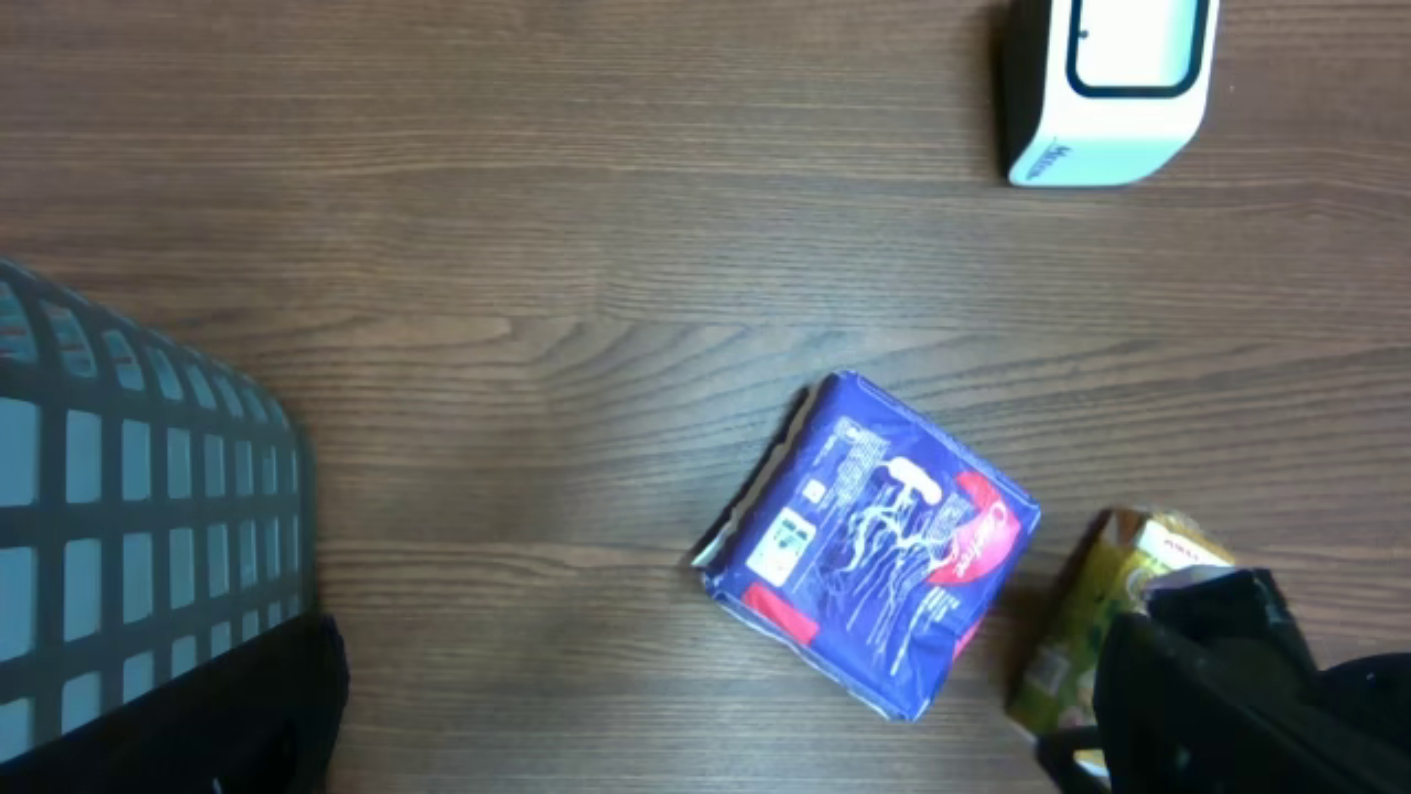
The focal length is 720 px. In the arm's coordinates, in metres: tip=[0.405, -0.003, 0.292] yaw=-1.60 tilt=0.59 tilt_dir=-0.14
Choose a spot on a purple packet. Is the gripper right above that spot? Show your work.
Purple packet: at (860, 554)
Where the gripper would land: (663, 534)
Gap right in the image: about 0.092 m
Gap up in the image: about -0.005 m
Image right, in the arm's axes = (cos(yaw), sin(yaw)) = (cos(-1.60), sin(-1.60)) = (-0.029, -1.000)
Image up, in the arm's axes = (-sin(yaw), cos(yaw)) = (1.000, -0.029)
Move = gap right * image right + gap up * image up = 0.092 * (-0.029, -1.000) + (-0.005) * (1.000, -0.029) = (-0.008, -0.092) m
Goal = tip + move = (0.405, -0.003) + (-0.008, -0.092) = (0.397, -0.095) m
Length of the move = sqrt((-0.008)^2 + (-0.092)^2) = 0.092 m
Lined up (within 0.02 m)? 0.092 >= 0.02, so no
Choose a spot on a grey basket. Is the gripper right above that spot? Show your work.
Grey basket: at (155, 451)
Where the gripper would land: (663, 534)
Gap right in the image: about -0.169 m
Gap up in the image: about 0.032 m
Image right, in the arm's axes = (cos(yaw), sin(yaw)) = (cos(-1.60), sin(-1.60)) = (-0.029, -1.000)
Image up, in the arm's axes = (-sin(yaw), cos(yaw)) = (1.000, -0.029)
Move = gap right * image right + gap up * image up = -0.169 * (-0.029, -1.000) + 0.032 * (1.000, -0.029) = (0.037, 0.168) m
Goal = tip + move = (0.405, -0.003) + (0.037, 0.168) = (0.442, 0.165) m
Length of the move = sqrt(0.037^2 + 0.168^2) = 0.172 m
Lined up (within 0.02 m)? 0.172 >= 0.02, so no
